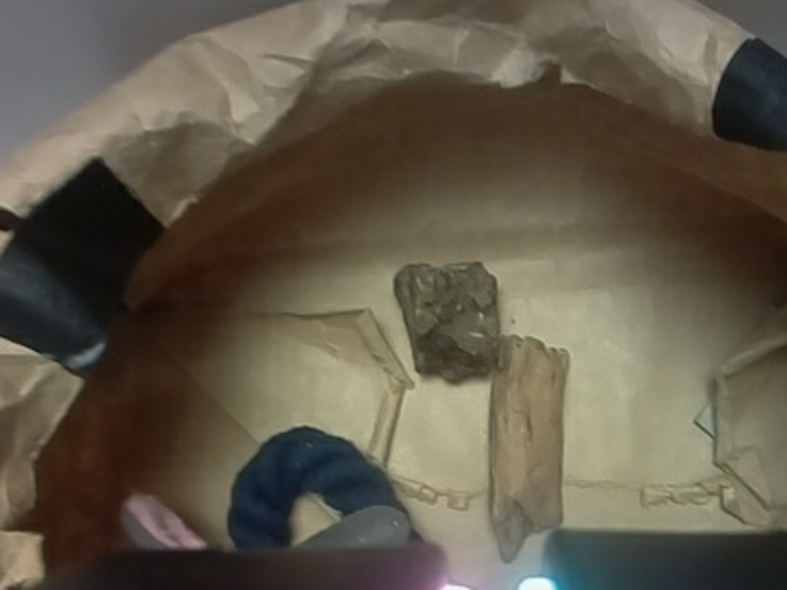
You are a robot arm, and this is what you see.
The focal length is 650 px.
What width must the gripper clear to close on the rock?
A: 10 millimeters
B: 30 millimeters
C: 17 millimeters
B
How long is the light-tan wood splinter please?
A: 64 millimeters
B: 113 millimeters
A
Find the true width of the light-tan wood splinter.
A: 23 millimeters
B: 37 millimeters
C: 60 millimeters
A
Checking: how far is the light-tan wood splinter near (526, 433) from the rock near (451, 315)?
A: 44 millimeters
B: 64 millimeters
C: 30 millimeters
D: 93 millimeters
A
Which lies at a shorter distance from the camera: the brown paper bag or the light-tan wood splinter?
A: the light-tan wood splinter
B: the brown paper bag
B
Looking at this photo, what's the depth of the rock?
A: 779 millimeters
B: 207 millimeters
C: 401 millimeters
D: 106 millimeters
B
